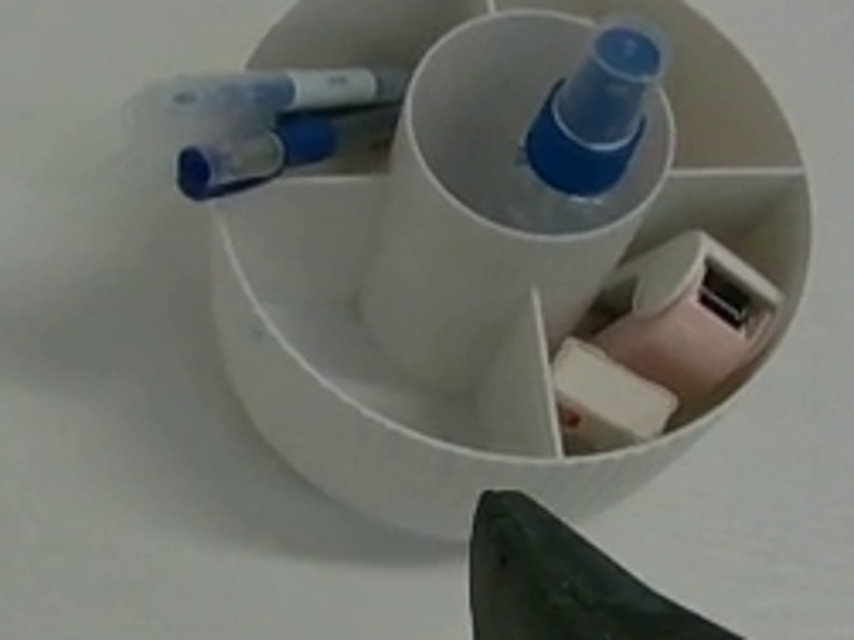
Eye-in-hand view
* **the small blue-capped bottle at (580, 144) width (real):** 0.8 in
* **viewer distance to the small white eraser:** 12.2 in
